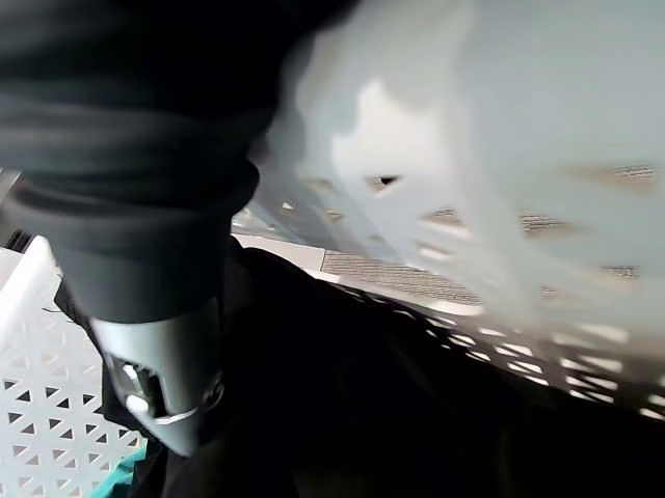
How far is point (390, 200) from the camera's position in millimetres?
65

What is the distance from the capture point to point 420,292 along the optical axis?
10.0cm

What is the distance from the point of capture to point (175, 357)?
6.6cm

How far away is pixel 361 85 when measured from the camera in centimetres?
5.4

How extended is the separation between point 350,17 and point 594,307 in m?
0.074

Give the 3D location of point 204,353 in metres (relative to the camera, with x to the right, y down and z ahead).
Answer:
(-0.024, 0.019, 0.069)

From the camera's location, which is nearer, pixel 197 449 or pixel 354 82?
pixel 354 82

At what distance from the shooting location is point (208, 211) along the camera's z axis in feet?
0.180

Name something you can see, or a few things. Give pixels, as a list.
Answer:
- black garment [396, 416]

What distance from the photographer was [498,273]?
0.242 ft

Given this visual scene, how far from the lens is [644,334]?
0.227ft

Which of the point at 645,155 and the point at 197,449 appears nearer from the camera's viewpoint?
the point at 645,155

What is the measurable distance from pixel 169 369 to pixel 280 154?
0.049m

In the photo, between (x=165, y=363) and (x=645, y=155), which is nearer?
(x=645, y=155)

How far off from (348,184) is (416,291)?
0.051 metres

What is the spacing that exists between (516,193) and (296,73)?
43 mm

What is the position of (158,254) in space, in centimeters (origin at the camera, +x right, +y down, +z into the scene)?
(-2.6, -0.2, 5.4)

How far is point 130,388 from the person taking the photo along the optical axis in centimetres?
6.7
